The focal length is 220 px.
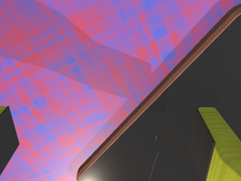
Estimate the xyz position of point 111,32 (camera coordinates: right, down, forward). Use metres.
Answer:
(-0.004, -0.028, 0.107)

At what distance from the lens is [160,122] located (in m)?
0.120

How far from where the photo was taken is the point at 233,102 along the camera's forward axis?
4.46 inches

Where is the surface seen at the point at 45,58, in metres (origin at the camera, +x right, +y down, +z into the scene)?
(-0.038, -0.016, 0.114)

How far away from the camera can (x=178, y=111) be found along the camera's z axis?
0.383 feet

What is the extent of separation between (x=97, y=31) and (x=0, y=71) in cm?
5.6

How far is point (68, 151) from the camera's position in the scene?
14.3 centimetres

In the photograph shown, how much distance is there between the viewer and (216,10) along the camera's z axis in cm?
10.1

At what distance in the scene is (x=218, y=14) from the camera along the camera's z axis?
0.102 metres

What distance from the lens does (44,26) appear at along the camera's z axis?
0.107 metres

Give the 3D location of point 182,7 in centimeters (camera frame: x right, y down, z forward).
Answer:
(2.8, -3.7, 10.1)

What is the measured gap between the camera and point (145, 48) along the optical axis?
0.110 m

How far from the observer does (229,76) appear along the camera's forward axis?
0.350 feet
